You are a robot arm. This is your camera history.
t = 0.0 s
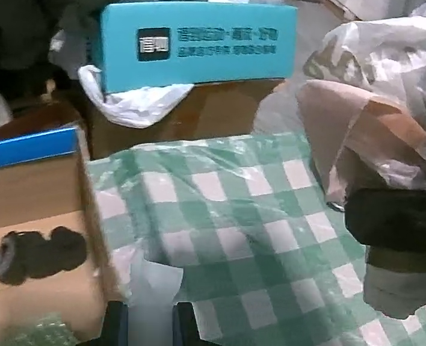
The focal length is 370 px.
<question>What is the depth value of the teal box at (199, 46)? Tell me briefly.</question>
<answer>55.3 cm.</answer>
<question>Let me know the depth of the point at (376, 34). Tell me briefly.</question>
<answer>8.7 cm, roughly.</answer>
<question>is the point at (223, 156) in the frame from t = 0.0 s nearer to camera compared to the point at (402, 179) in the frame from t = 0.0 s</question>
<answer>no</answer>
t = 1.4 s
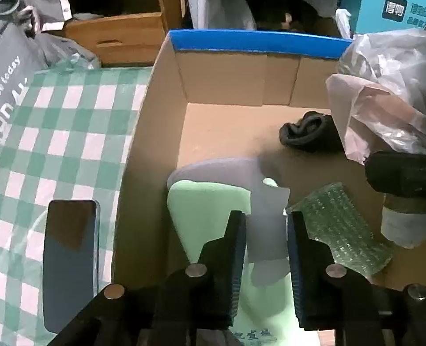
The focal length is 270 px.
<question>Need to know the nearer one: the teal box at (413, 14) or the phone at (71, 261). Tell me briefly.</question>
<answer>Closer: the phone</answer>
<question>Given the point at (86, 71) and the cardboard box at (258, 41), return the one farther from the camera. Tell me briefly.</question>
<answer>The more distant is the point at (86, 71).</answer>
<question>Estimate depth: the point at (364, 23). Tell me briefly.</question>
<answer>Looks like 39.7 cm.</answer>
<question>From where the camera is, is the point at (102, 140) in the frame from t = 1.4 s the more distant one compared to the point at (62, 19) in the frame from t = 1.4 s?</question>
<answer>no</answer>
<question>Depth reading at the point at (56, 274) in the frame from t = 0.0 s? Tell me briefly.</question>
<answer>About 29.5 cm.</answer>
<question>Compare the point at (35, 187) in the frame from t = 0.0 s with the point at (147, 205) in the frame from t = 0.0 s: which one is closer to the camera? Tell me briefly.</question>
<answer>The point at (35, 187) in the frame from t = 0.0 s.</answer>
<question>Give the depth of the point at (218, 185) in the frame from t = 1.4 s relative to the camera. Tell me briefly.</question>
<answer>The point at (218, 185) in the frame from t = 1.4 s sits about 24.8 cm away.</answer>
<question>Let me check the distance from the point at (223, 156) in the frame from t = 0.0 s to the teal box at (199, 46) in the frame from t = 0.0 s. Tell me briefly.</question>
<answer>The distance is about 23.1 cm.</answer>
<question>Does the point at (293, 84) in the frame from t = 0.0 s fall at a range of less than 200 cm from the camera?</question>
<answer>yes</answer>
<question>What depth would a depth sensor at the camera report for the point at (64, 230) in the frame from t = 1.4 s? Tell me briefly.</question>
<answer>Somewhere near 27.8 cm.</answer>
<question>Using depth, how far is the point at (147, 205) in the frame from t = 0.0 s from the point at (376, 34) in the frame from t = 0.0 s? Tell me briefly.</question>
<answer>approx 28.7 cm</answer>
